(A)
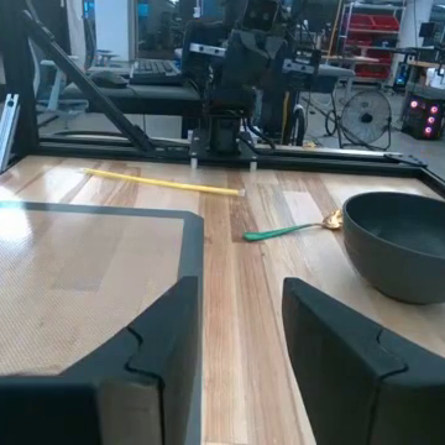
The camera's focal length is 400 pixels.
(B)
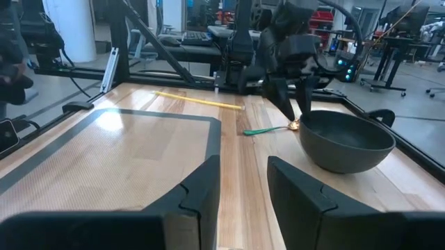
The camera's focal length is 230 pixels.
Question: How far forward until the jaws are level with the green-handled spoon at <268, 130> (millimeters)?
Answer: About 378 mm.

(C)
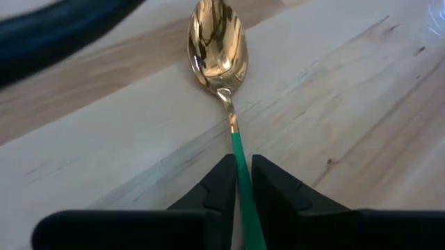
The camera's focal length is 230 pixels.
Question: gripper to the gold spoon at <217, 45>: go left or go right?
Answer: Left.

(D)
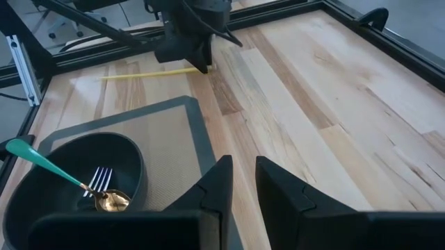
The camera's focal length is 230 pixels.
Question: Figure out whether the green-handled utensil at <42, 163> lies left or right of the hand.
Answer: Left.

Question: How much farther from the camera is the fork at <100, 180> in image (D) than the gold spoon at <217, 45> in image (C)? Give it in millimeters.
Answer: 186 mm.

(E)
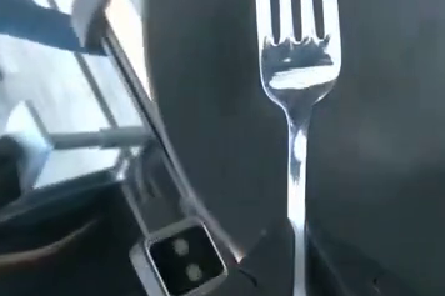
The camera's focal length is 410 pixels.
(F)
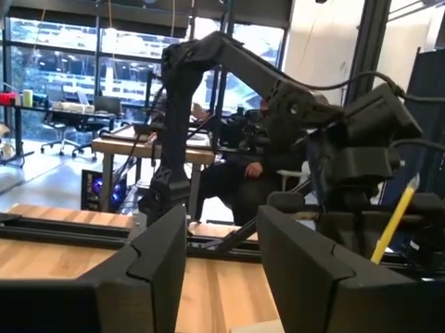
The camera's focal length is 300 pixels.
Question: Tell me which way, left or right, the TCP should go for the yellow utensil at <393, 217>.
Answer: Right.

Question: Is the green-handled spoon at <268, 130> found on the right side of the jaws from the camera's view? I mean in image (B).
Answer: Yes.

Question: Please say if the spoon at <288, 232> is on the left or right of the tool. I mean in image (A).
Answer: Right.

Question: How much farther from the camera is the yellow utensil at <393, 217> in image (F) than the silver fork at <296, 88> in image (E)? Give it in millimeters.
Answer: 219 mm.

